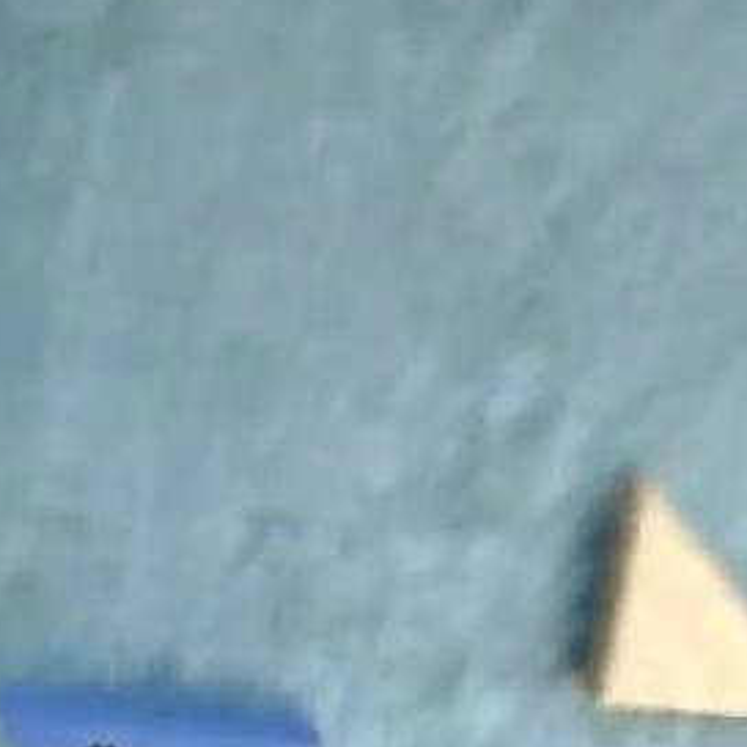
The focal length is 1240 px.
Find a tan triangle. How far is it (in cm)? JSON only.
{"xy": [685, 649], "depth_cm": 17.4}
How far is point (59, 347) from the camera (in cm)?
17.0
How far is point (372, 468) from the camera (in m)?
0.18
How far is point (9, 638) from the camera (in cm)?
18.1
